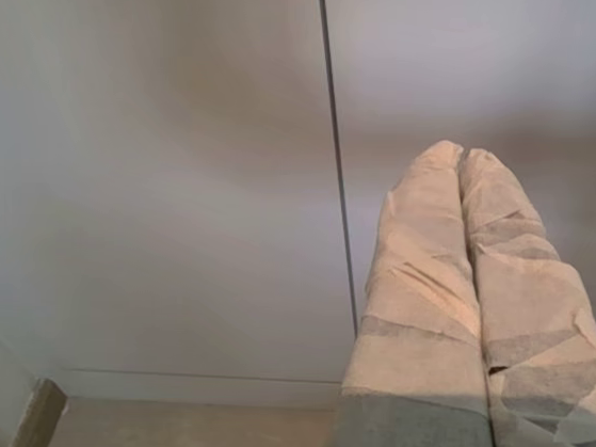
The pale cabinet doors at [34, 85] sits 58.7 centimeters from the camera.
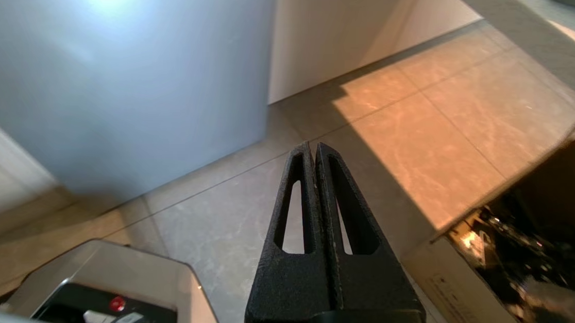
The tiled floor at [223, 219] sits 106.7 centimeters from the camera.
